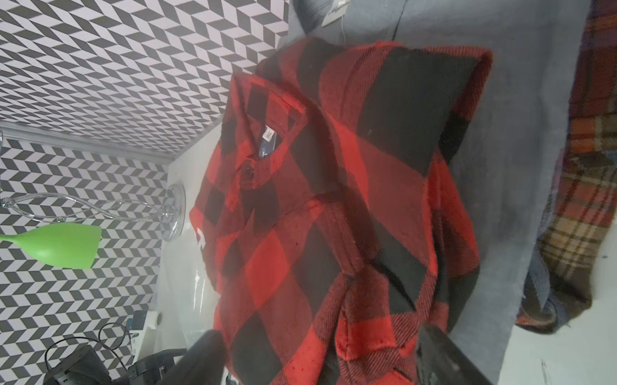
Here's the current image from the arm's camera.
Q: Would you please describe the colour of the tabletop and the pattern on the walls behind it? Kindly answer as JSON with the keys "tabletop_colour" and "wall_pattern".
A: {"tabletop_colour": "white", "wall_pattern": "black, white and grey geometric"}
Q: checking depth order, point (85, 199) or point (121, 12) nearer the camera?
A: Point (121, 12) is closer to the camera.
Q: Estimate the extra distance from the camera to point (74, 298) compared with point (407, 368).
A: 52.7 cm behind.
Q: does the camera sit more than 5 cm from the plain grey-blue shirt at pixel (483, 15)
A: yes
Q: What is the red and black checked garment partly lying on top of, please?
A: A plain grey-blue piece of fabric
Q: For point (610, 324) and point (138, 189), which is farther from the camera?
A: The farther one is point (138, 189).
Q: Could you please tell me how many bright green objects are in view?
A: One
